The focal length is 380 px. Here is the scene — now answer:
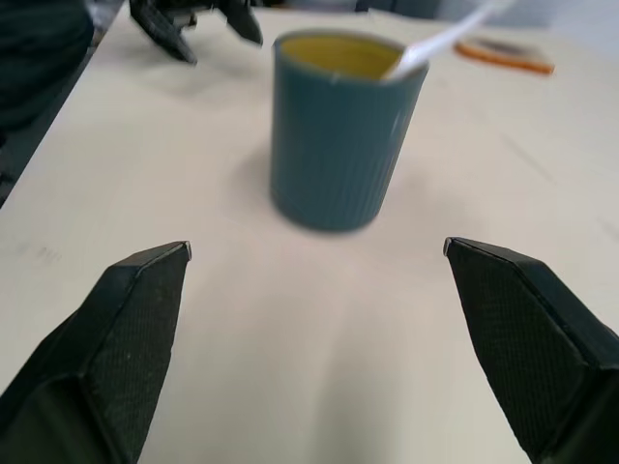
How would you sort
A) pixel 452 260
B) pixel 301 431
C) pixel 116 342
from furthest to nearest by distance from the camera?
1. pixel 301 431
2. pixel 452 260
3. pixel 116 342

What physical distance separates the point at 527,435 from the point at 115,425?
72mm

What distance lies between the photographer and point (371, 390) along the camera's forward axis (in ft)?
0.528

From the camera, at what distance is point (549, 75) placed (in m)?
0.563

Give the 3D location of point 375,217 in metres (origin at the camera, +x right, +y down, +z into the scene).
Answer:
(0.048, -0.009, 0.253)

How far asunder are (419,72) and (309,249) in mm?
114

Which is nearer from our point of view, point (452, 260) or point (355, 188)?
point (452, 260)

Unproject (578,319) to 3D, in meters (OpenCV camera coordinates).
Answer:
(0.046, 0.015, 0.062)

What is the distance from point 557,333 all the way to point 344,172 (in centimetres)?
15.1

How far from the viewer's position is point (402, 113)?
0.634ft

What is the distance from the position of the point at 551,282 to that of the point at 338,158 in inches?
5.49

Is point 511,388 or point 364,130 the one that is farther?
point 364,130

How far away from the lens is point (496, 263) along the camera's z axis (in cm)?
8.0

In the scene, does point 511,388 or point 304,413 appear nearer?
point 511,388

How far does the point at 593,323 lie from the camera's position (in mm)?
62

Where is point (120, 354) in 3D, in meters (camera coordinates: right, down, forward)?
(-0.030, 0.020, 0.063)

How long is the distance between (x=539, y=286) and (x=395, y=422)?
0.105 meters

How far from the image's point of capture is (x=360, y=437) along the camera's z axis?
0.482 feet

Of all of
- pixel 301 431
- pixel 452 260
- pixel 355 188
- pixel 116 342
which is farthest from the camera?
pixel 355 188

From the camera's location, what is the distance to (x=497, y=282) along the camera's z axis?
3.10 inches

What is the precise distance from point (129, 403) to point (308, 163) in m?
0.158

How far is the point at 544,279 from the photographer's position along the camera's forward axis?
0.071 m

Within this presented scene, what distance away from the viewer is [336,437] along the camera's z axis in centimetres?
14.7
